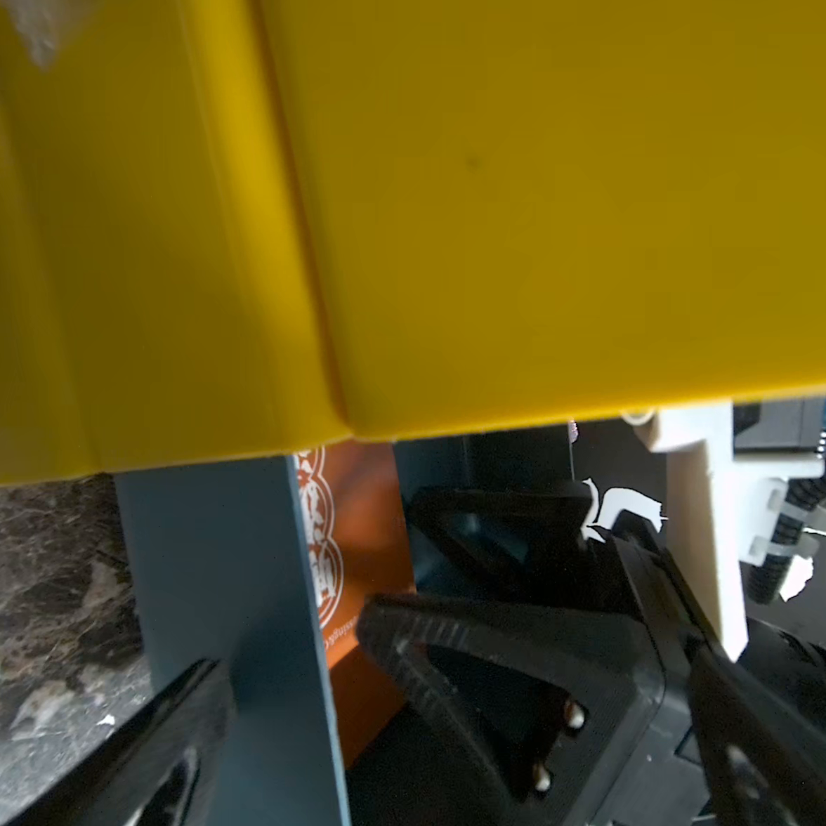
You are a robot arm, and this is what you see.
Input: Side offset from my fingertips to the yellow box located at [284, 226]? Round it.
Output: 2 cm to the left, more or less.
